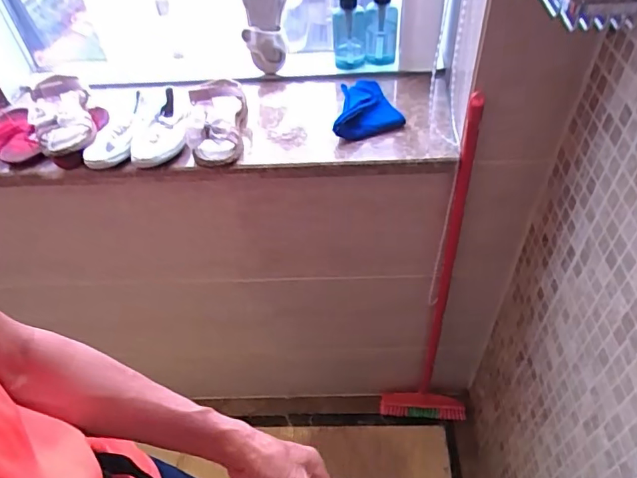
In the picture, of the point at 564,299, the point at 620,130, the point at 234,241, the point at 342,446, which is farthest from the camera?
the point at 342,446

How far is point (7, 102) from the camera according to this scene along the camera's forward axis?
34.89 inches

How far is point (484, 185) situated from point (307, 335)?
0.60 metres

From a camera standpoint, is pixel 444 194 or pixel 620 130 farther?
pixel 444 194

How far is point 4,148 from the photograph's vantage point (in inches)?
30.58

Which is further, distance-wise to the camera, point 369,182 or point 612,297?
point 369,182

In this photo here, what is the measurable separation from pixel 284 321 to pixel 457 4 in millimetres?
752

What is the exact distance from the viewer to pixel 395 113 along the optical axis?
2.715 ft

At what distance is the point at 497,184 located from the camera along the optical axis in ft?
2.70

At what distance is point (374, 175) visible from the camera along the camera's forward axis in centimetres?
78.6

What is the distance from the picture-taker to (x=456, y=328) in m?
1.13

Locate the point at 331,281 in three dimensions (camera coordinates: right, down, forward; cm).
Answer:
(3.1, 9.7, 104.2)

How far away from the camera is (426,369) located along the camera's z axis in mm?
1295

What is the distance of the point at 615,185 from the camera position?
58.6cm

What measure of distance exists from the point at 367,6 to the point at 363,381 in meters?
0.96

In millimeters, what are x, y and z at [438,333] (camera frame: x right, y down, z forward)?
(304, 241, 1173)

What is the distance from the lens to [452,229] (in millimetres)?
914

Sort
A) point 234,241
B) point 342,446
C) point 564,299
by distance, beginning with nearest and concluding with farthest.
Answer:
point 564,299 → point 234,241 → point 342,446

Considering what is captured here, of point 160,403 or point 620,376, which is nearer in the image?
point 160,403

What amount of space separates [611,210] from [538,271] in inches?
10.47

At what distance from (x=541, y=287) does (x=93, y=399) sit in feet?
2.37

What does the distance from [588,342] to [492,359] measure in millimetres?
498

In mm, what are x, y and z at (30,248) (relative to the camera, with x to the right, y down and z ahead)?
(-544, 22, 931)
